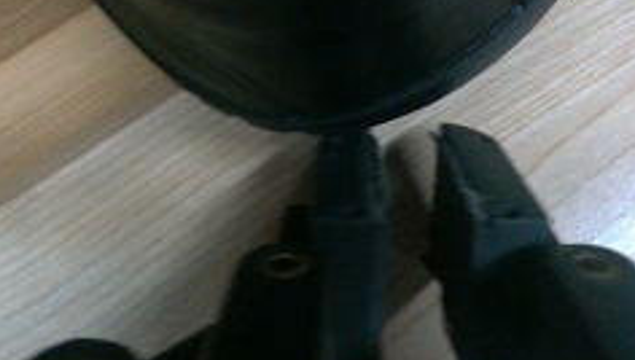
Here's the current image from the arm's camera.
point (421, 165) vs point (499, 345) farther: point (421, 165)
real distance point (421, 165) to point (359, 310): 4 centimeters
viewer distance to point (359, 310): 8 centimeters
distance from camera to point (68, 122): 11 centimeters
